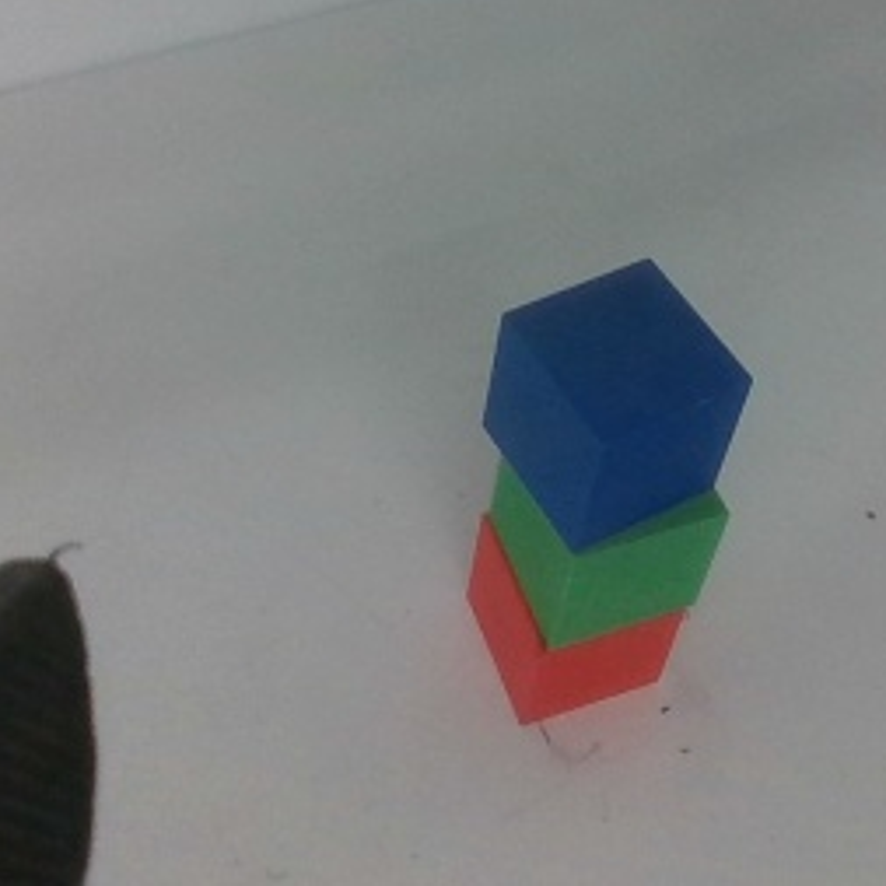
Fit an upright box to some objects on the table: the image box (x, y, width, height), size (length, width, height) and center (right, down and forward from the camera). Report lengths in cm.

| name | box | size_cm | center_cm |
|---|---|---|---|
| red cube | [469, 515, 214, 210] | [6.9, 3.4, 4.2] | [3.5, 6.7, 52.1] |

